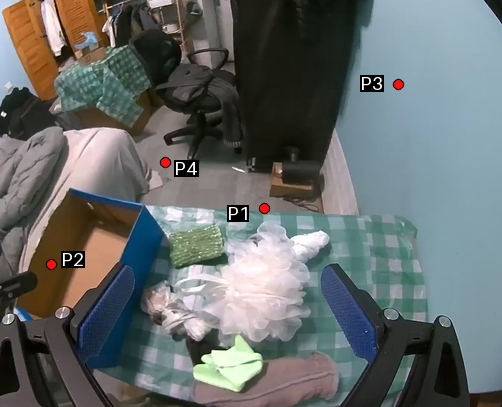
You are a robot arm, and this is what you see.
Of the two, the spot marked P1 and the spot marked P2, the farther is the spot marked P1.
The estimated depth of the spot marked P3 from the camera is 499mm.
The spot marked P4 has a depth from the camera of 1547mm.
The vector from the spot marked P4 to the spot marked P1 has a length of 802mm.
